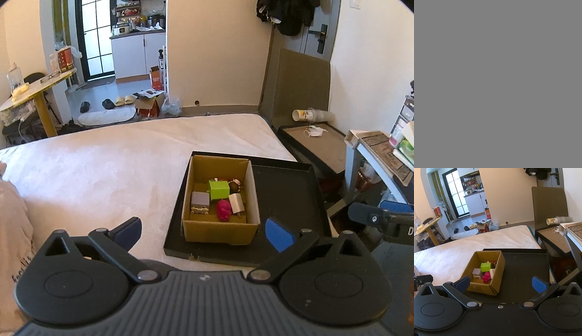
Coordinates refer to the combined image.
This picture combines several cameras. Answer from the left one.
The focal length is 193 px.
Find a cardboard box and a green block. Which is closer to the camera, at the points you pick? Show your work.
Cardboard box: pixel (220, 230), depth ≈ 36.8 cm
Green block: pixel (219, 190), depth ≈ 47.0 cm
Compare the depths: 36.8 < 47.0
Answer: cardboard box
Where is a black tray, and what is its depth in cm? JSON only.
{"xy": [285, 186], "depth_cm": 55.9}
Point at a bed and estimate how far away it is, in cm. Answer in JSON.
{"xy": [103, 168], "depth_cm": 59.4}
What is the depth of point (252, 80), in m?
1.674
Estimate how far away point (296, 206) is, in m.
0.504
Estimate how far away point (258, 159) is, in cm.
60.7
